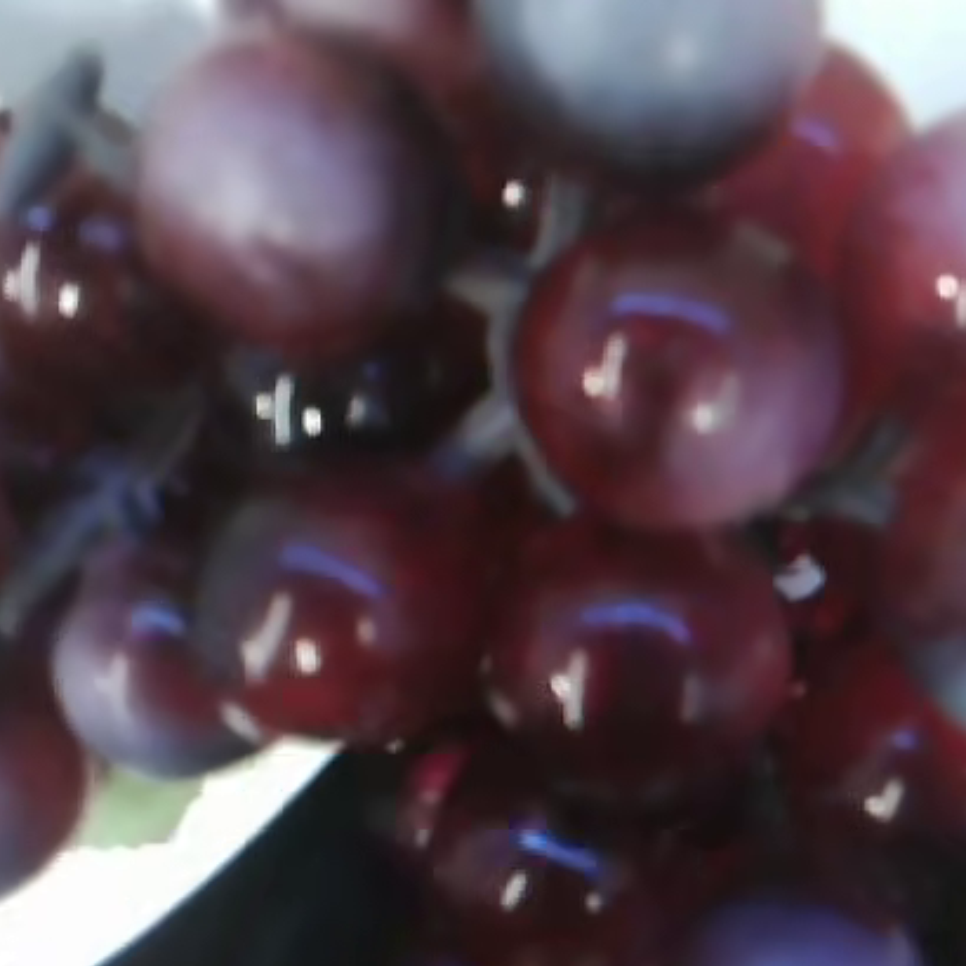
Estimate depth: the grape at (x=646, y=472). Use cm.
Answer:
8.3 centimeters
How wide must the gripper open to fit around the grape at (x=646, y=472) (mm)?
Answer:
26 millimeters
